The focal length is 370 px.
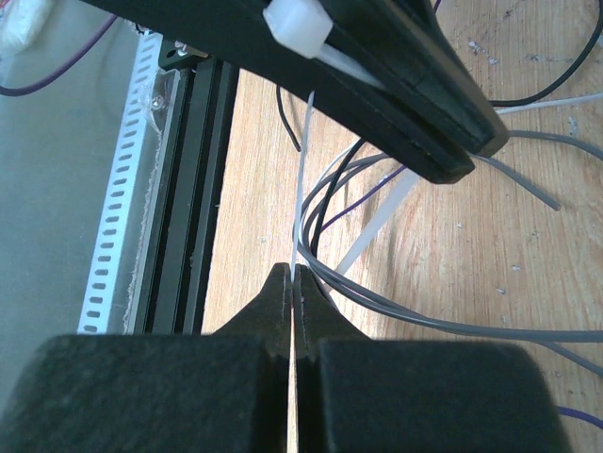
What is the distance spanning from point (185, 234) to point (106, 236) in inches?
3.70

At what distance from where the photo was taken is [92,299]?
294mm

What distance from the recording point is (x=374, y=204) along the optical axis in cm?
19.3

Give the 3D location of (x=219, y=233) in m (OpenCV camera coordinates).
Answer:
(-0.056, 0.003, 0.245)

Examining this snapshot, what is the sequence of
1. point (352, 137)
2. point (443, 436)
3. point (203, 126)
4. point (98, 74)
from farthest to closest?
point (98, 74) → point (203, 126) → point (352, 137) → point (443, 436)

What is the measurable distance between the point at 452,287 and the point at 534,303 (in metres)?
0.03

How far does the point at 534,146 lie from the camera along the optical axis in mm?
161

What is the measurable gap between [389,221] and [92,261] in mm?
252

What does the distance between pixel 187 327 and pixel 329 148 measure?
14.3cm

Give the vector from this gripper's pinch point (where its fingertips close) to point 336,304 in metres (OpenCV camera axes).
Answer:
(0.022, 0.020, 0.040)

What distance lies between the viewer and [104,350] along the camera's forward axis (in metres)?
0.03

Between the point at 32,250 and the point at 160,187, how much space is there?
0.19 meters

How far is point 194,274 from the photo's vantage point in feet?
0.80

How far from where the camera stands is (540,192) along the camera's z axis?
0.507 ft

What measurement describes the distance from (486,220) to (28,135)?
0.52 m

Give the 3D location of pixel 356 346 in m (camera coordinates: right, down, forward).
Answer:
(0.005, 0.010, 0.033)

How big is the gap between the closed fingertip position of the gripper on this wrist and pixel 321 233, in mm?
60

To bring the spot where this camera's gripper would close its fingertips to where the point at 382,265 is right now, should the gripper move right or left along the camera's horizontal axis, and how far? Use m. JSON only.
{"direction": "right", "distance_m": 0.044}

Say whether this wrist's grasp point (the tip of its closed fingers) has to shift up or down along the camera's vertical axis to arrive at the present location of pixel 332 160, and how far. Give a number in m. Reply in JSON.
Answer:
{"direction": "up", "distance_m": 0.057}

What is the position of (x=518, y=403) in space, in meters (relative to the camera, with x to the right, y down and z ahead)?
(0.017, 0.014, 0.030)

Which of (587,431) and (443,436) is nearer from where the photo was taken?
(443,436)

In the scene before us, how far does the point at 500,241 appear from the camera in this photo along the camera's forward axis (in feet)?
0.52

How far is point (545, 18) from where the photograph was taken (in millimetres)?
172

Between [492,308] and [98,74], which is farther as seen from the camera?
[98,74]

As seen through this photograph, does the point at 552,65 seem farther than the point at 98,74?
No

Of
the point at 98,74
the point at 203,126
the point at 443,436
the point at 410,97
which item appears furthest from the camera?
the point at 98,74

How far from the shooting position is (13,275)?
1.245 feet
